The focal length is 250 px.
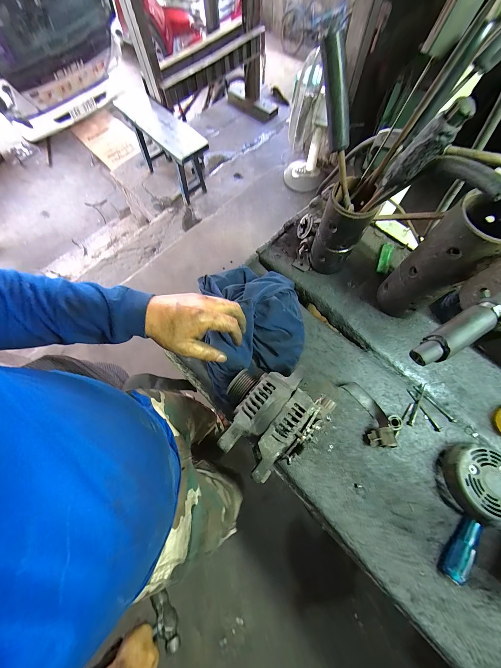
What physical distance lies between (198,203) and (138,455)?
221.8 centimetres

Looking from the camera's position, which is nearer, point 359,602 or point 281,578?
point 359,602

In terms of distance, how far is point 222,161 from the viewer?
220.3 centimetres

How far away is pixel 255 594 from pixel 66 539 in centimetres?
132.9

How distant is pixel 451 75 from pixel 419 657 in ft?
5.999

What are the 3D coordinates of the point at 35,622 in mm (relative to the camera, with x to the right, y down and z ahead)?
(-140, 187, 160)

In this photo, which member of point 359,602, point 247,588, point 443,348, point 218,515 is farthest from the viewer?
point 247,588

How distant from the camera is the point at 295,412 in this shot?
363mm

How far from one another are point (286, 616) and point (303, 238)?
1.488 meters

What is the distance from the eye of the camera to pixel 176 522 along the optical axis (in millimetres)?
418

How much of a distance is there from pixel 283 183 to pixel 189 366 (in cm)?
175.1

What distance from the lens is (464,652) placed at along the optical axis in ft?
1.122

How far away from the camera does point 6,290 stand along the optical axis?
28.2 cm

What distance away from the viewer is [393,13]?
121.6cm

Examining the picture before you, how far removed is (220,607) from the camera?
1.064 meters

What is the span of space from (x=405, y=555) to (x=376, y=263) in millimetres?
530

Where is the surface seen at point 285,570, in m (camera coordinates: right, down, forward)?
(0.160, 1.074, 1.116)

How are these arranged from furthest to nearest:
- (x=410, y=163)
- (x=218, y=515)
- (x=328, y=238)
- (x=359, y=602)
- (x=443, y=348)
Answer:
1. (x=359, y=602)
2. (x=218, y=515)
3. (x=328, y=238)
4. (x=410, y=163)
5. (x=443, y=348)

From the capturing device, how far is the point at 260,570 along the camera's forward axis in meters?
1.134

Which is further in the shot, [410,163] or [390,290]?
[390,290]

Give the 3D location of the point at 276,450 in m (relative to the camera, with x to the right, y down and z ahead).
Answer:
(0.037, 0.167, 0.352)

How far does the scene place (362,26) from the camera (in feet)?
3.948
